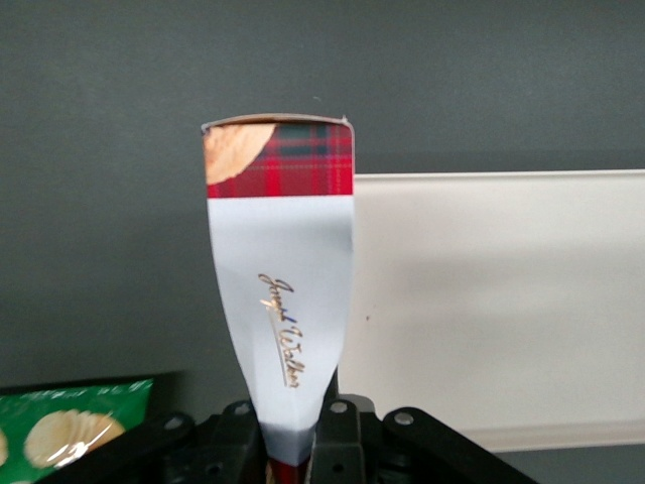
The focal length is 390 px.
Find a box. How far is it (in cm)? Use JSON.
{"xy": [286, 272], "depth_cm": 12.1}
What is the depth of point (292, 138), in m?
0.112
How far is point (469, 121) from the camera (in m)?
0.342
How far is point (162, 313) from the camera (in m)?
0.351
